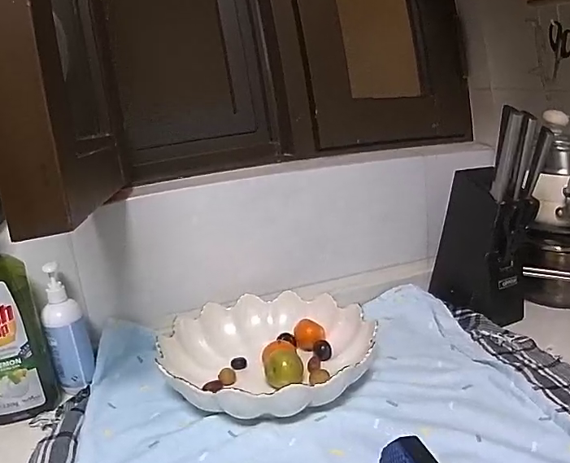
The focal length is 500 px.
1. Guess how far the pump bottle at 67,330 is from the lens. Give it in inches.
Somewhere near 23.9 in.
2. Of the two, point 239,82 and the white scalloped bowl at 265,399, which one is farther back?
Point 239,82 is farther.
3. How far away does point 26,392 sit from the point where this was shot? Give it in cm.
It's 56.0 cm away.
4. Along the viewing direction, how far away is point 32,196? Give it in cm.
37.9 cm, roughly.
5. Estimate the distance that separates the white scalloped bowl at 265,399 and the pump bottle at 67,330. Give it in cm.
~29.3 cm
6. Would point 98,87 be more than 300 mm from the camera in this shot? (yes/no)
Yes
